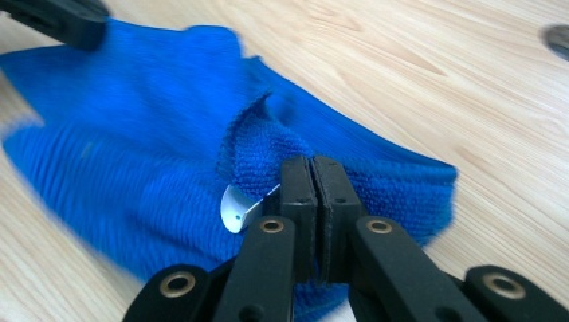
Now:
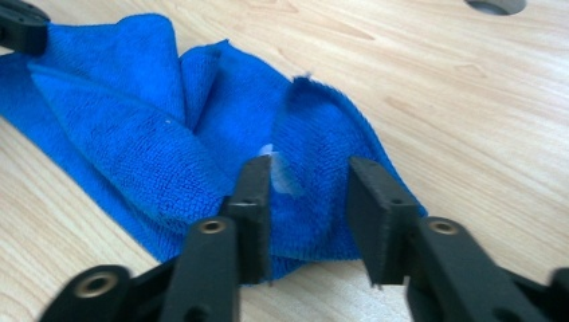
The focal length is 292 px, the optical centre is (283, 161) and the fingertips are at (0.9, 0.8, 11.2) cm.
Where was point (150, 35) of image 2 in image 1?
[219, 52]
